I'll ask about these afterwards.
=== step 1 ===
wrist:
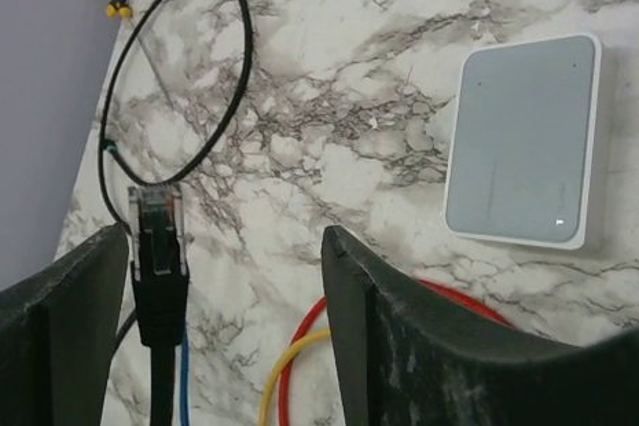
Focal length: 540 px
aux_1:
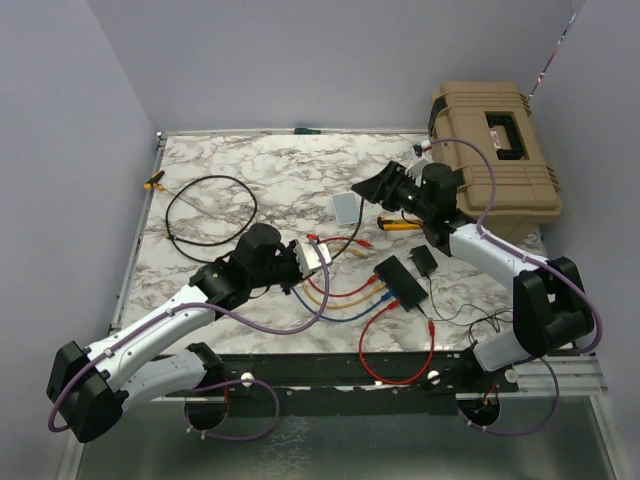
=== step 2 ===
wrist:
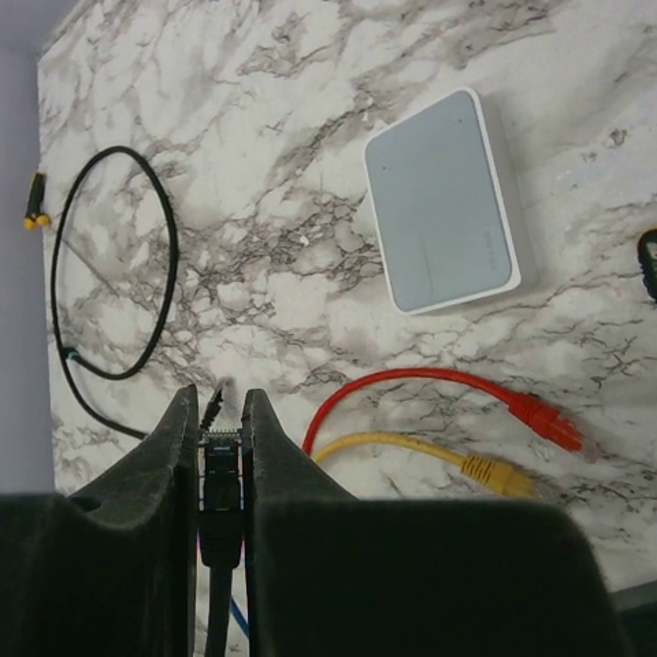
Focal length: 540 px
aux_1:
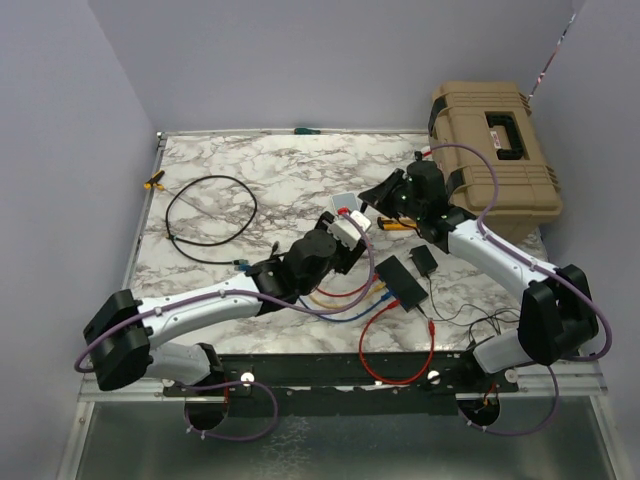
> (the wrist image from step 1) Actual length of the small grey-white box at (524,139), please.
4.0 in
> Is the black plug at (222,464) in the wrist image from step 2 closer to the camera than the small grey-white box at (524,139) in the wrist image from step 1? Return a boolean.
true
